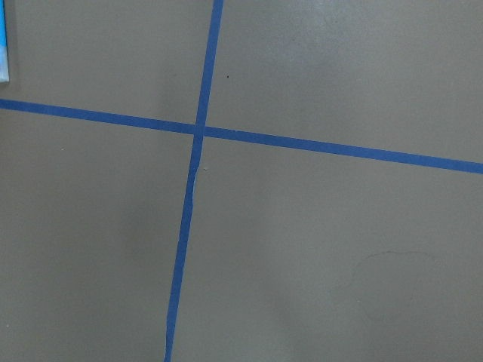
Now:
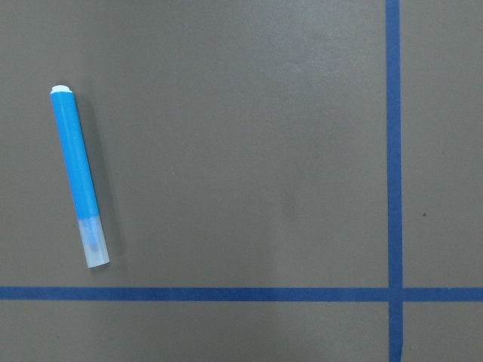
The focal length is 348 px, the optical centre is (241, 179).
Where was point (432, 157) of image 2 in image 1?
[239, 37]
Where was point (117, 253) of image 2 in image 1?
[15, 76]
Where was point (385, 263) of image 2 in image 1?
[195, 107]
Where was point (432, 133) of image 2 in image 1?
[242, 20]
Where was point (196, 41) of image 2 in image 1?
out of view
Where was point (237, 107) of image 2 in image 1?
out of view
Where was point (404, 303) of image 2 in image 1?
[204, 137]
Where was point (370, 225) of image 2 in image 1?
[189, 79]
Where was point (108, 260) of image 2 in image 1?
[8, 80]
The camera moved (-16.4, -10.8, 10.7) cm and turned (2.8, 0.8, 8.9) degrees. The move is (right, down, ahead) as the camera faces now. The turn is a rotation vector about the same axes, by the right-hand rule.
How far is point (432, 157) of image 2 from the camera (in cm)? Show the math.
Same point in image 1: (239, 37)
Lens distortion: small
With the camera's turn undone = (239, 37) rotated by (-2.8, -0.8, -8.9) degrees = (214, 59)
Disparity in x = 214 - 432 = -218 px
Pixels from centre = 214 - 241 = -27 px
Depth = (focal length × move right - pixels from centre × move ahead) / disparity = (348 × (-16.4) - (-27) × 10.7) / (-218) = (-5707.2 - (-288.9)) / (-218) = -5418.3 / (-218) = 24.9 cm
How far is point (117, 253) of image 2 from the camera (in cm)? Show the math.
Same point in image 1: (15, 76)
Lens distortion: small
With the camera's turn undone = (15, 76) rotated by (-2.8, -0.8, -8.9) degrees = (-1, 130)
Disparity in y = 130 - 253 = -123 px
Pixels from centre = 130 - 179 = -49 px
Depth = (focal length × move down - pixels from centre × move ahead) / disparity = (348 × (-10.8) - (-49) × 10.7) / (-123) = (-3758.4 - (-524.3)) / (-123) = -3234.1 / (-123) = 26.3 cm
